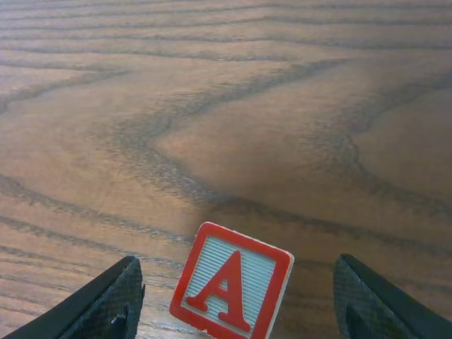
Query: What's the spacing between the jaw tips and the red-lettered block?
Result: Roughly 13 millimeters.
